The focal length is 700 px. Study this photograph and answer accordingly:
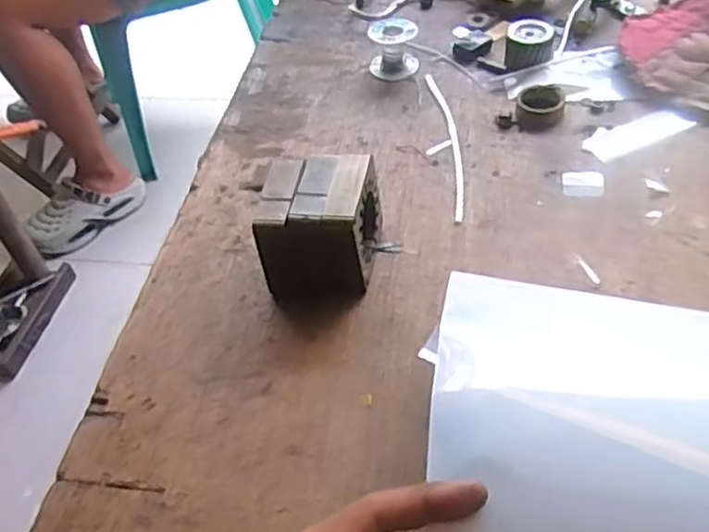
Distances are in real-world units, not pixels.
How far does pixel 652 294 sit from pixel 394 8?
0.473m

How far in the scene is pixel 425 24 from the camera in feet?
2.527

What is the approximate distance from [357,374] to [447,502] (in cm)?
17.4

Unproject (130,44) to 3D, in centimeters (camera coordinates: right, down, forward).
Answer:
(-48.1, -47.5, 149.4)

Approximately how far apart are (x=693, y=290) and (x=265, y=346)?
303 mm

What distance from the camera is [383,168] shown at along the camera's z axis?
0.606 meters

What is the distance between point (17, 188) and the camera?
1529 mm

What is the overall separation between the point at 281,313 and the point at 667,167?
0.337 metres

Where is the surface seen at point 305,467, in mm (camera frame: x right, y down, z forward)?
(-30, 124, 428)

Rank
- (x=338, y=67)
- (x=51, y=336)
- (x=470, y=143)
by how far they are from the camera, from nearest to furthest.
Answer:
(x=470, y=143), (x=338, y=67), (x=51, y=336)

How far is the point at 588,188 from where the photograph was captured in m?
0.566

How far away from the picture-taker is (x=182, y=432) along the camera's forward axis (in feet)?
1.492

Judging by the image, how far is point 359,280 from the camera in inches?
19.57

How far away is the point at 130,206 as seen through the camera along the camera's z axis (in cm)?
161.4

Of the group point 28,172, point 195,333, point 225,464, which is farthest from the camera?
point 28,172

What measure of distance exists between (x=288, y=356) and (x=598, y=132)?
34.4cm

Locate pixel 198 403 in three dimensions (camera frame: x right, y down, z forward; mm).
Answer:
(-104, 92, 466)

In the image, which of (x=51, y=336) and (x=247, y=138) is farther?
(x=51, y=336)

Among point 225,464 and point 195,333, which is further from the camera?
point 195,333

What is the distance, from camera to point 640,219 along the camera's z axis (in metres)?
0.539

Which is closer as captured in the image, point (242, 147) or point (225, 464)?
point (225, 464)

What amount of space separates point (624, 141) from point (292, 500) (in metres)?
0.410

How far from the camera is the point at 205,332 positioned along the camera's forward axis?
503 millimetres
